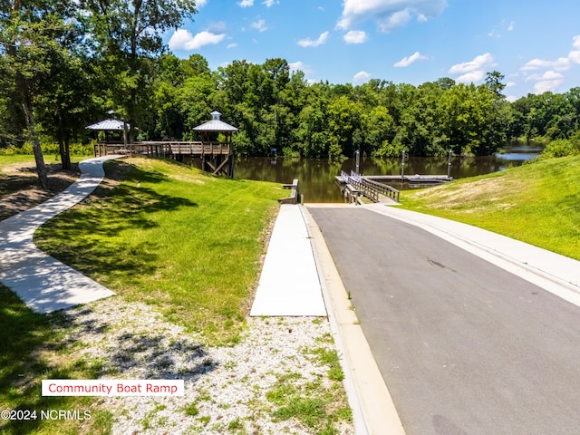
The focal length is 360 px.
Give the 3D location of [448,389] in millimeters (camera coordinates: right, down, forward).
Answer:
(2282, 2478, 5148)

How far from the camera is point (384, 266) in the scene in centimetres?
1055

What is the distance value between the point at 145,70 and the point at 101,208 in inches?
682

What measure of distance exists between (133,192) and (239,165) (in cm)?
4687

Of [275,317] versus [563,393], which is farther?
[275,317]

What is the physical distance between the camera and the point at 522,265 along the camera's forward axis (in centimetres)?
1024

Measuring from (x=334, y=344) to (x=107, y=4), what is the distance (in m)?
23.7

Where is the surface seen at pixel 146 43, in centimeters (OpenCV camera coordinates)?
(-1086, -1312, 2698)

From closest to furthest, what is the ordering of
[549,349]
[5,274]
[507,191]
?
[549,349], [5,274], [507,191]

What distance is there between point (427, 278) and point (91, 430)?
8133mm

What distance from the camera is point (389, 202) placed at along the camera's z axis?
2808cm

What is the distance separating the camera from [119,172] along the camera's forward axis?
67.8 feet

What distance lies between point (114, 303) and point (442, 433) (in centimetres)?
603

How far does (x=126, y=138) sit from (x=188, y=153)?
5.57m

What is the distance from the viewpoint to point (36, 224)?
10.9m

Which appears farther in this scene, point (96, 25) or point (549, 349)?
point (96, 25)

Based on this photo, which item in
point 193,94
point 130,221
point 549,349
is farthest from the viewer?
point 193,94

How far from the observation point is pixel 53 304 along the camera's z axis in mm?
6652

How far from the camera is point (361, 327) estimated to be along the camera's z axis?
6910 millimetres

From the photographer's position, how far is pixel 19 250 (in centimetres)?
891

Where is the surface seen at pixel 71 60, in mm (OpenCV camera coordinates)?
(-8380, -6021, 13664)

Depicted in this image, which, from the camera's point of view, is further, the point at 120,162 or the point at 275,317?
the point at 120,162

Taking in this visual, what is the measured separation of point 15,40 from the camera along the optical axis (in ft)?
39.1
